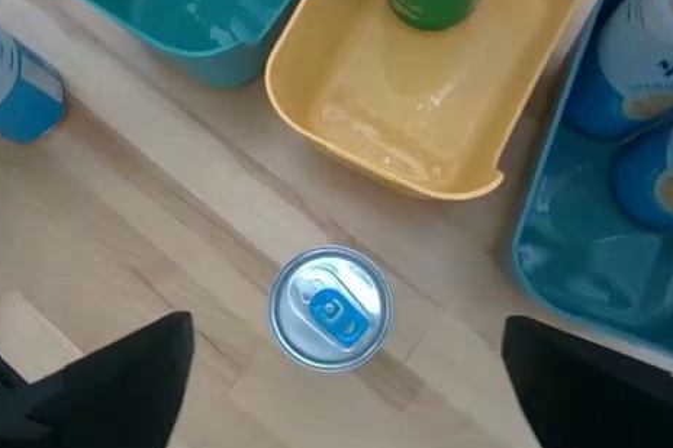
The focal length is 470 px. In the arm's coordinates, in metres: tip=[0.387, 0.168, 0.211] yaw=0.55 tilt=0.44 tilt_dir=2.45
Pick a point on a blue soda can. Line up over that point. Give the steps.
Blue soda can: at (332, 309)
Spot straight below the gripper: (360, 305)
Error right in the picture ≈ -0.012 m
Error up in the picture ≈ -0.002 m
Picture right, in the arm's axes = (cos(yaw), sin(yaw)) = (cos(0.55), sin(0.55)) = (0.853, 0.523)
Picture up, in the arm's axes = (-sin(yaw), cos(yaw)) = (-0.523, 0.853)
Move = error right × picture right + error up × picture up = -0.012 × (0.853, 0.523) + (-0.002) × (-0.523, 0.853) = (-0.009, -0.008) m
New position = tip + move = (0.387, 0.168) + (-0.009, -0.008) = (0.378, 0.160) m
Distance to move = √((-0.009)² + (-0.008)²) = 0.012 m
Lined up before the move (within 0.02 m)? 0.012 < 0.02, so yes
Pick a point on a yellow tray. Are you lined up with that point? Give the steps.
Yellow tray: at (411, 113)
Spot straight below the gripper: (360, 305)
Error right in the picture ≈ 0.031 m
Error up in the picture ≈ 0.124 m
Picture right, in the arm's axes = (cos(yaw), sin(yaw)) = (cos(0.55), sin(0.55)) = (0.853, 0.523)
Picture up, in the arm's axes = (-sin(yaw), cos(yaw)) = (-0.523, 0.853)
Move = error right × picture right + error up × picture up = 0.031 × (0.853, 0.523) + 0.124 × (-0.523, 0.853) = (-0.038, 0.122) m
New position = tip + move = (0.387, 0.168) + (-0.038, 0.122) = (0.349, 0.290) m
Distance to move = √((-0.038)² + 0.122²) = 0.128 m
Lined up (within 0.02 m)? 0.128 ≥ 0.02, so no
